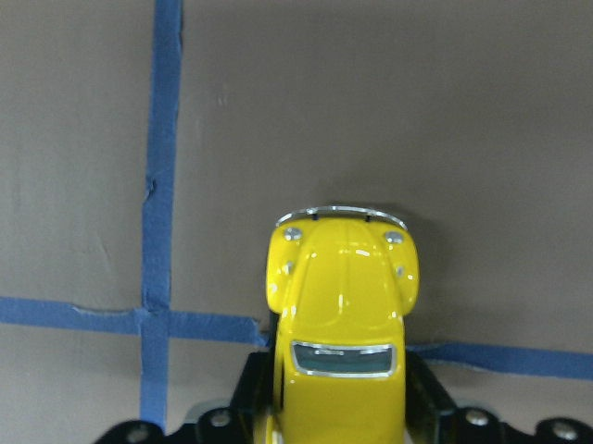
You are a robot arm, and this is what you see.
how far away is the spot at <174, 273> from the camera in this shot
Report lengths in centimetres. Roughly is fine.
Around 16 cm.

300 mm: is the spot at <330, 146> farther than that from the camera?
no

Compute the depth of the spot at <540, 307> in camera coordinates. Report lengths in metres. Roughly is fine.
That's 0.16 m.

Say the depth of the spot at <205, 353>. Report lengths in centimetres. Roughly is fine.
It's about 16 cm away.

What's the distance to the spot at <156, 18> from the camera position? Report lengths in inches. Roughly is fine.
Its depth is about 6 in.

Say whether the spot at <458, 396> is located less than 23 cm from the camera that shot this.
yes

